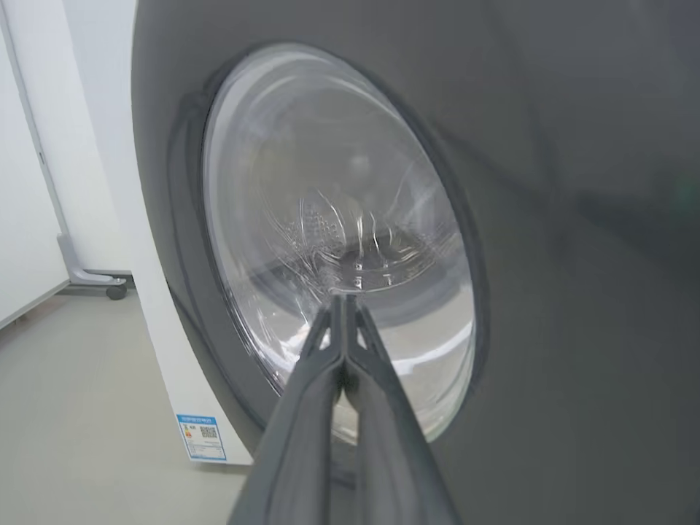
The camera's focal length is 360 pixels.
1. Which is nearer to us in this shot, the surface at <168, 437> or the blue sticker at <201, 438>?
It looks like the blue sticker at <201, 438> is nearer.
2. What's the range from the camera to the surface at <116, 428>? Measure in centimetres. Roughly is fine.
Around 69 cm.
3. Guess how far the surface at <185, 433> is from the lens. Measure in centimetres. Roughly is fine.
The surface at <185, 433> sits about 56 cm away.
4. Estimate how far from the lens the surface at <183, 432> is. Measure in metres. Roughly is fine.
Estimated at 0.56 m.
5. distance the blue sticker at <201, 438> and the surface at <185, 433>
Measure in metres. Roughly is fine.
Straight line: 0.03 m.
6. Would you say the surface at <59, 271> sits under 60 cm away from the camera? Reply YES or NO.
NO
